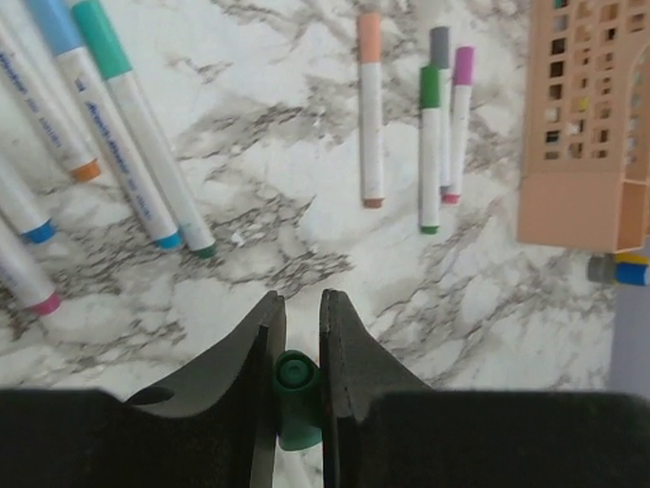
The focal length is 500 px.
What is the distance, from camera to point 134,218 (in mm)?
229

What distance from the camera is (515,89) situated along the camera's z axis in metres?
0.456

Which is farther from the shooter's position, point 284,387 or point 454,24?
point 454,24

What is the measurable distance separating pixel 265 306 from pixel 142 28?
163 mm

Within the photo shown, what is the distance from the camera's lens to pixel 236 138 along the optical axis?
26.1 centimetres

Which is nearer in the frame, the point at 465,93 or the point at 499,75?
the point at 465,93

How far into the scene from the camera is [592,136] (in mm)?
431

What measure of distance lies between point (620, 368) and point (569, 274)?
25.9 centimetres

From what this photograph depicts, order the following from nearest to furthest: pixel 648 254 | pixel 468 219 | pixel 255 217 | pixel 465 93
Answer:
1. pixel 255 217
2. pixel 465 93
3. pixel 468 219
4. pixel 648 254

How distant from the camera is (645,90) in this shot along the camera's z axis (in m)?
0.465

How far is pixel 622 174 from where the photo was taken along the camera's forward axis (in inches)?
16.20

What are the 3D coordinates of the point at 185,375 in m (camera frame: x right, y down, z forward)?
(-0.024, 0.022, 0.085)

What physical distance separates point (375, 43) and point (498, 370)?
33.5 cm

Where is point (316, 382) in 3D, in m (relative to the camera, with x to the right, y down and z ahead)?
(-0.002, 0.034, 0.121)

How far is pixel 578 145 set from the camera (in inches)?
17.53

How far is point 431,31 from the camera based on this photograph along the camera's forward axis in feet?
1.186

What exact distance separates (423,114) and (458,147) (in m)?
0.043

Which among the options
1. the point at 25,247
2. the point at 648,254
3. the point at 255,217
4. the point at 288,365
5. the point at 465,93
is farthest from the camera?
the point at 648,254

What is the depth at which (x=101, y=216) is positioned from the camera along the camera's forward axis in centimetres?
21.8

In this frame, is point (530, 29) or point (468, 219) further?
point (530, 29)

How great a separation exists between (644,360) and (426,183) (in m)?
0.560

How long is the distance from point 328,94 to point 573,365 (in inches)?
20.06

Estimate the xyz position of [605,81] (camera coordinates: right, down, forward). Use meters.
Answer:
(0.247, -0.143, 0.432)
